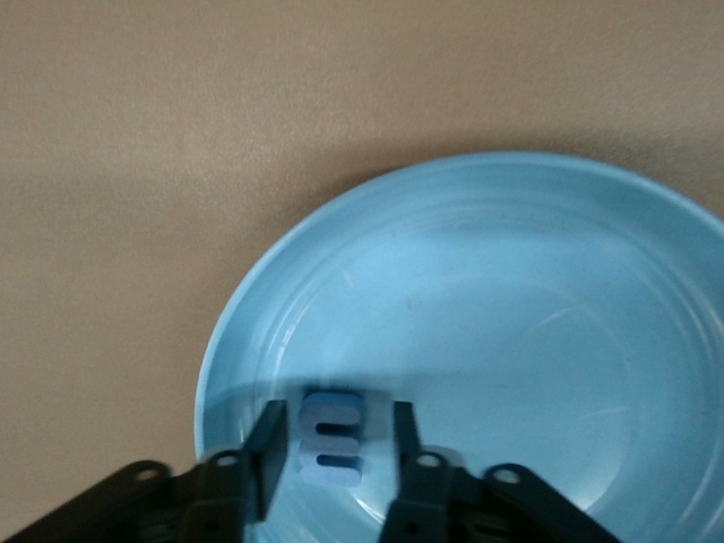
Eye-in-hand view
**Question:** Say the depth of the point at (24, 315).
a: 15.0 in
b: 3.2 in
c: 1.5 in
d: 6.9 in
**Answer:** d

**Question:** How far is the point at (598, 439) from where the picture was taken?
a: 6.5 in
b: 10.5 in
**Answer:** a

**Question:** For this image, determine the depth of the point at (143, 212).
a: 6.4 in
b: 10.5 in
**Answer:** a

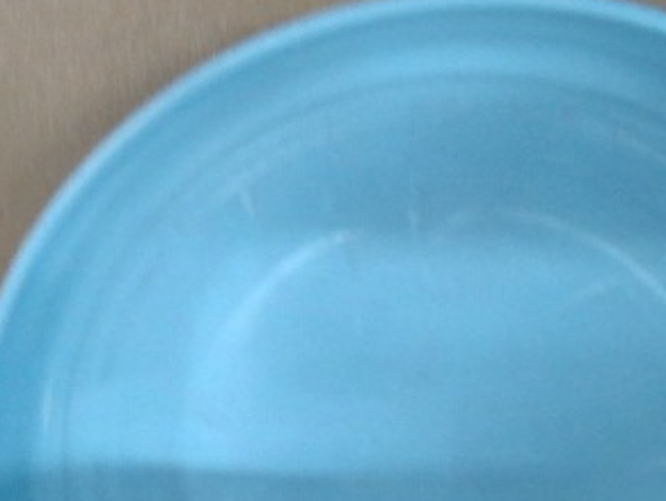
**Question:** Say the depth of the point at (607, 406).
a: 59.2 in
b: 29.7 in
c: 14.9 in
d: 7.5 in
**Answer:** d

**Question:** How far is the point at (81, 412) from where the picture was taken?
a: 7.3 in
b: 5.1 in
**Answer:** a

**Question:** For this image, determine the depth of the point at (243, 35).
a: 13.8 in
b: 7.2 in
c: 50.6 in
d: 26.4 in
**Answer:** b

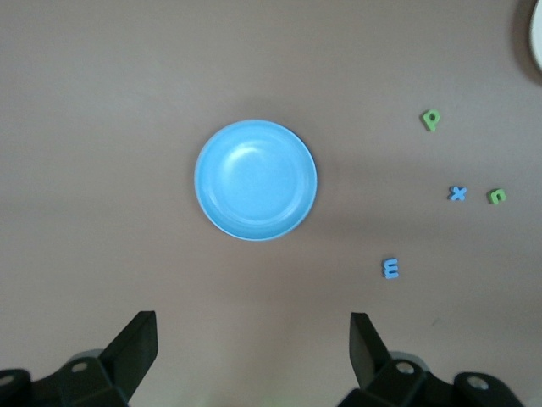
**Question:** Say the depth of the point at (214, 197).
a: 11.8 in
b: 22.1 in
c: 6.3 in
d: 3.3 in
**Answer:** b

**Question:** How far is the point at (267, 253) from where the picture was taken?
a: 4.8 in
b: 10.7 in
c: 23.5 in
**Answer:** c

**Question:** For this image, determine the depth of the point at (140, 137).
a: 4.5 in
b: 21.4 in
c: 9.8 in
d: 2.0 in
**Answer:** b

